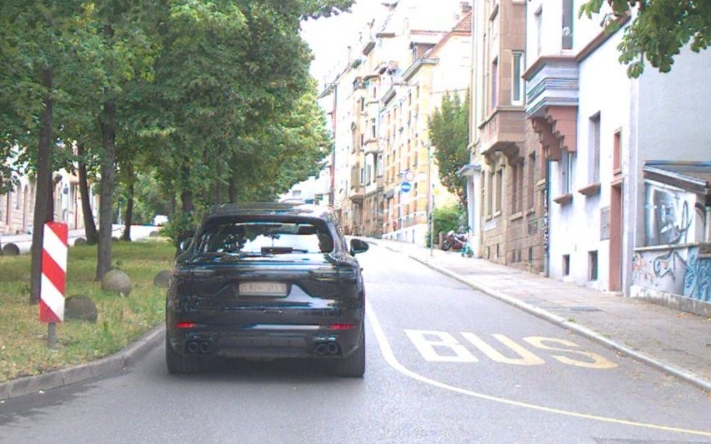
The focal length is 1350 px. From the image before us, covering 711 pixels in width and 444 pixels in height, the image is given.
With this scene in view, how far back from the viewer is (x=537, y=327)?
20.6 m

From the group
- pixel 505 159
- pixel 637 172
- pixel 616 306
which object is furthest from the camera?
pixel 505 159

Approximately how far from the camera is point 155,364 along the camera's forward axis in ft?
46.7

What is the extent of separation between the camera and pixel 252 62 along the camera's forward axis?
79.1ft

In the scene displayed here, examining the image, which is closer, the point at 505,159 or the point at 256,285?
the point at 256,285

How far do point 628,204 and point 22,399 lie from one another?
1954 centimetres

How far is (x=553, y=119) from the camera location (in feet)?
114

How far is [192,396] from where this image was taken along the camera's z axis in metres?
11.7

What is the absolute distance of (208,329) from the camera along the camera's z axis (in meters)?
12.3

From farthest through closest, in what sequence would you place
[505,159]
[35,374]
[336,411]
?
[505,159]
[35,374]
[336,411]

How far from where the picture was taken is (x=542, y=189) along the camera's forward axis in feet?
132

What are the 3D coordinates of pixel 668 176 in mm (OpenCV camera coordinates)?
(6002, -842, 26587)

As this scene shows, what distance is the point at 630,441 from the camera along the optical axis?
1028 centimetres

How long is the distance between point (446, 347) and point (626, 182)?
1308 cm

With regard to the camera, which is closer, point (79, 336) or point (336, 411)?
point (336, 411)

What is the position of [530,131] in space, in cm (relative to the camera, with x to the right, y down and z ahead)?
(541, -271, 4258)

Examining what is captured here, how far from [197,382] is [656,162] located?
17.6 m

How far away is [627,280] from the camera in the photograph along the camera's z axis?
28501 mm

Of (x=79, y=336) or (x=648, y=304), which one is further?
(x=648, y=304)

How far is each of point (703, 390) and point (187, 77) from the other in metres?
13.3

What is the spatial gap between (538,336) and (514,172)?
27661mm

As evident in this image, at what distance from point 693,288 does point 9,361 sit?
49.2 feet

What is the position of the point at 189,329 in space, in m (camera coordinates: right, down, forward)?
(-1.52, 0.94, 12.24)
